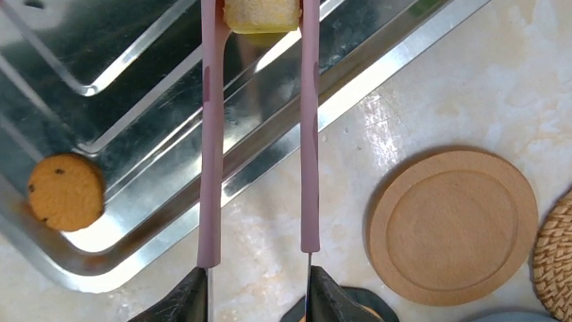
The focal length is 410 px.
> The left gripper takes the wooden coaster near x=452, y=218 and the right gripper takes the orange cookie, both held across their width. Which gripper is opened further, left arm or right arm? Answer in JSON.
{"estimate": "left arm"}
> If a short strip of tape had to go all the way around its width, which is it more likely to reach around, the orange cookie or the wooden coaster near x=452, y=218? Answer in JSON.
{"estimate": "the orange cookie"}
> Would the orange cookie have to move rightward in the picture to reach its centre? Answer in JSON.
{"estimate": "yes"}
